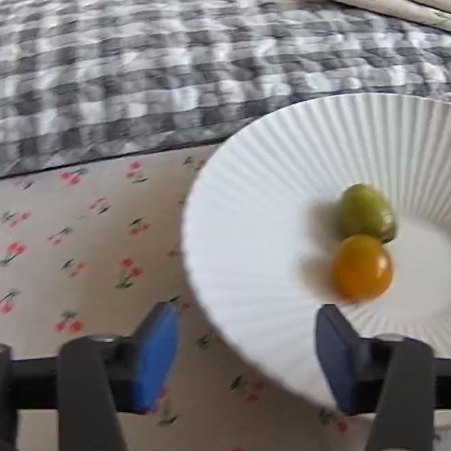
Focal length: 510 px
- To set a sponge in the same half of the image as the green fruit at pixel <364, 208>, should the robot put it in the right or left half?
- right
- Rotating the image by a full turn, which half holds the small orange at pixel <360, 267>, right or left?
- right
